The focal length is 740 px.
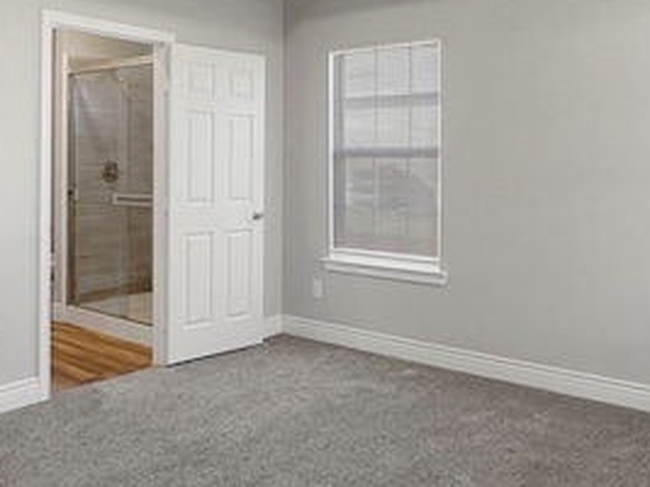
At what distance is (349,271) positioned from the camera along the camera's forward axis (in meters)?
5.04

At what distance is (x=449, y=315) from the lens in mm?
4592

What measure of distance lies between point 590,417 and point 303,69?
2.89 m

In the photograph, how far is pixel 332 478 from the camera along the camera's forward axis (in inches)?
122

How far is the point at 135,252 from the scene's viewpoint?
5751 mm

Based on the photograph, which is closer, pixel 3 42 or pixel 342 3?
pixel 3 42

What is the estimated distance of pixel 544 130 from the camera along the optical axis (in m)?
4.07

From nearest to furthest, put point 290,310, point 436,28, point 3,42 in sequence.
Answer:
point 3,42 → point 436,28 → point 290,310

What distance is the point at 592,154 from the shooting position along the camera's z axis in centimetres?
391

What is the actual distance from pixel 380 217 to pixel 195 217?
1.21 meters

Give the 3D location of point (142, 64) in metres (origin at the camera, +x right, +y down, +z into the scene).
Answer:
(-1.31, -1.29, 5.23)

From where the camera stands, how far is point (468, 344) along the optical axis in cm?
452

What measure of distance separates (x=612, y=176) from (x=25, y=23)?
315 centimetres

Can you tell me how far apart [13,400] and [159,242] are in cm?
123

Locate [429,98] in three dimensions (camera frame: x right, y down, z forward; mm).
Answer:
(658, -922, 4597)

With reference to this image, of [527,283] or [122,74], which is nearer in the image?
[527,283]

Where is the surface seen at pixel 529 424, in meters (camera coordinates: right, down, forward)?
(0.98, 0.84, 3.67)

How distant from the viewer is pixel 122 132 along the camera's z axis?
18.5ft

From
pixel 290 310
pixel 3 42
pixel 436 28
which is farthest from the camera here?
pixel 290 310

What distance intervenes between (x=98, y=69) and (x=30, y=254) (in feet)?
7.02

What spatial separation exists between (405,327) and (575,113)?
1719mm

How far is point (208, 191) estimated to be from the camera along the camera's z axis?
481 cm

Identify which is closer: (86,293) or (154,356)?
(154,356)
